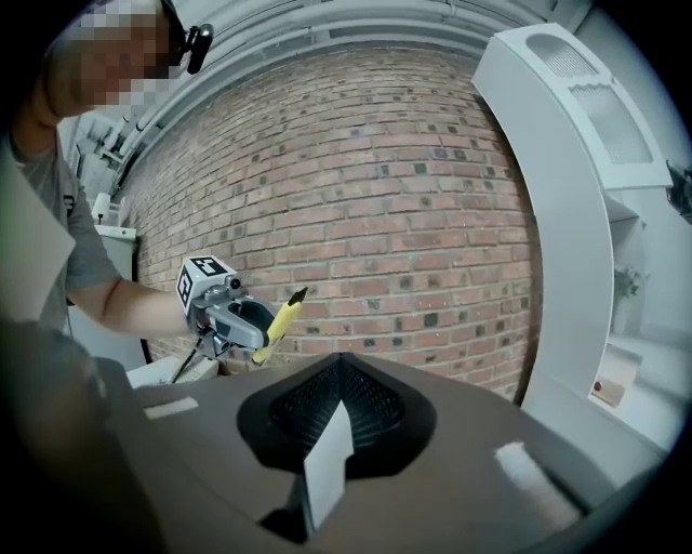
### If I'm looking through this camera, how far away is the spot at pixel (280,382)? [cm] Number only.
6.3

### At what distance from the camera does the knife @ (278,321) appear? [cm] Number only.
17.9

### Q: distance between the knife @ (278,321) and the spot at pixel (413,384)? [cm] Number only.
15.9

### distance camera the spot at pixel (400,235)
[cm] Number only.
45.2

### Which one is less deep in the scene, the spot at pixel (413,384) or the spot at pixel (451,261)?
spot at pixel (413,384)

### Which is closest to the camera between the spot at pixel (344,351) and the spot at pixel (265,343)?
spot at pixel (265,343)

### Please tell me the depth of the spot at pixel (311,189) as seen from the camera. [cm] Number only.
48.4

